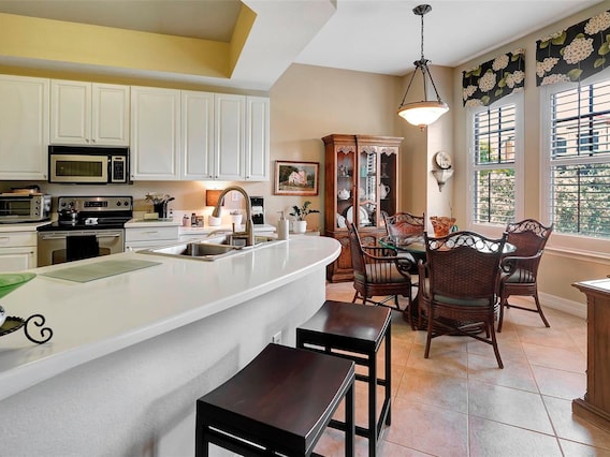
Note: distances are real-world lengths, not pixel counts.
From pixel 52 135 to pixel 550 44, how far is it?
5398 mm

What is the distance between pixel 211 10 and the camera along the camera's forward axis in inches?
132

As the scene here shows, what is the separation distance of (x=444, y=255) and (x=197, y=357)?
2.00m

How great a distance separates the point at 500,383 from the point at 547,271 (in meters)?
2.31

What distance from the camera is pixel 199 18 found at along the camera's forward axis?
11.5ft

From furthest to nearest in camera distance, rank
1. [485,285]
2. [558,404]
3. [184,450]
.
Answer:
[485,285] → [558,404] → [184,450]

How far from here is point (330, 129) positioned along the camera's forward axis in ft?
17.5

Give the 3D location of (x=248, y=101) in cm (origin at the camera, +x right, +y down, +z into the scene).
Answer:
(-70, -157, 431)

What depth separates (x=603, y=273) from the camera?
347cm

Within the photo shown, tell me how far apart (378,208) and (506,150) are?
70.7 inches

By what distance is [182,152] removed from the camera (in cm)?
407

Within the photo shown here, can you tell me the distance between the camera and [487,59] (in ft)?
15.4

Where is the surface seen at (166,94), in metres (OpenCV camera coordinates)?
(-1.57, -1.52, 3.98)

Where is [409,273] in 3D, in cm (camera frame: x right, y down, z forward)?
(104, 44, 349)

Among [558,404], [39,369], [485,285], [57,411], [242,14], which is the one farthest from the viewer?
[242,14]

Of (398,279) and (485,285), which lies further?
(398,279)

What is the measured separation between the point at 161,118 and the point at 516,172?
4.31 meters

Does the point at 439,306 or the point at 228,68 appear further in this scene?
the point at 228,68

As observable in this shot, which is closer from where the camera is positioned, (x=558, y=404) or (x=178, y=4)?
(x=558, y=404)

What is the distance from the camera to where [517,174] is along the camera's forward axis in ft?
14.3

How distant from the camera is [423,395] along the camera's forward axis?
2229 mm

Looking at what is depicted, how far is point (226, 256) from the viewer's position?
1.80 metres

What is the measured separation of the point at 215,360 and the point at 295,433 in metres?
0.56
